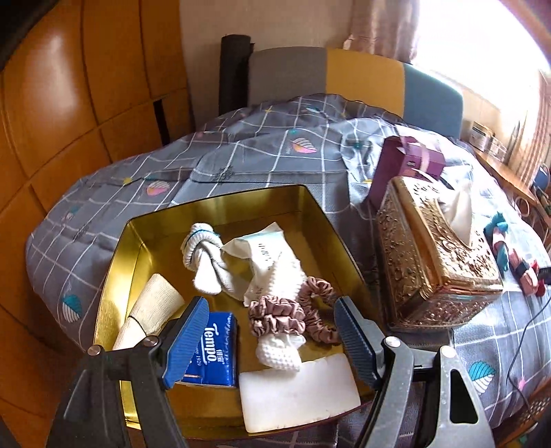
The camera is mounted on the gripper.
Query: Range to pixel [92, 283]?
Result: Roughly 249 millimeters
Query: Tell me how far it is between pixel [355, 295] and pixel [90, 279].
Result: Roughly 391 millimeters
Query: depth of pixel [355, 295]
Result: Roughly 196 millimeters
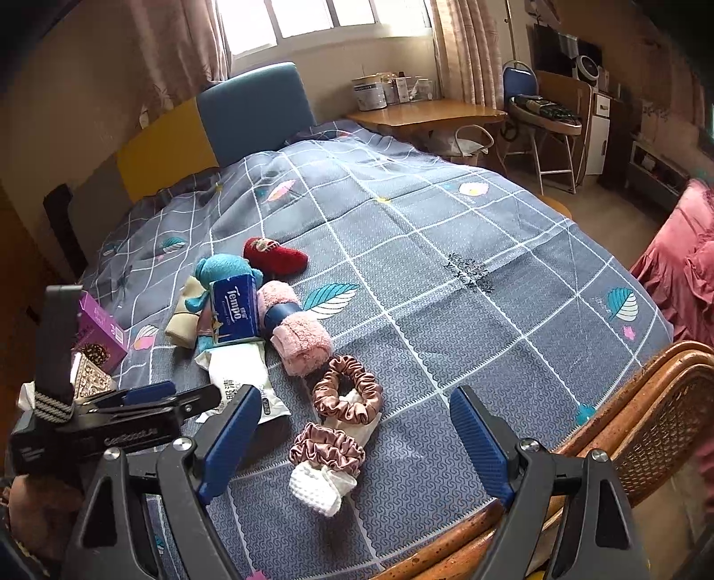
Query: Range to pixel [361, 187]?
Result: Roughly 456 millimeters
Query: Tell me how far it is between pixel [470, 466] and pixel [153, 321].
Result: Roughly 486 millimeters
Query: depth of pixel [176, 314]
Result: Roughly 323 millimeters
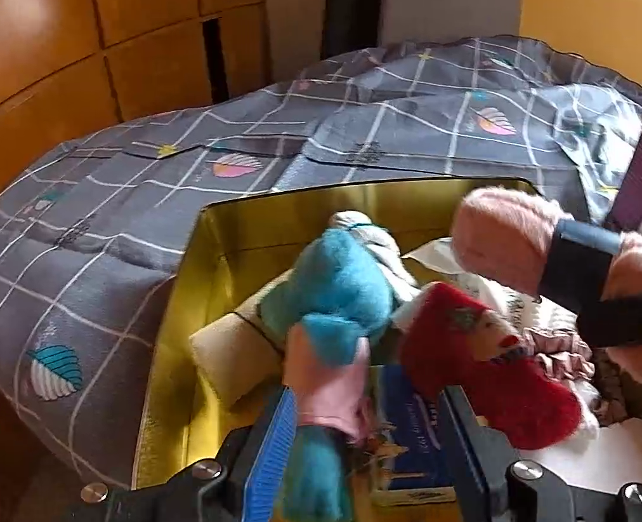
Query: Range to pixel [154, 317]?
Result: Roughly 288 millimeters
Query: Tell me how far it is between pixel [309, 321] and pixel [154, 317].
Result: Roughly 167 millimeters
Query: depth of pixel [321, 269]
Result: Roughly 193 millimeters
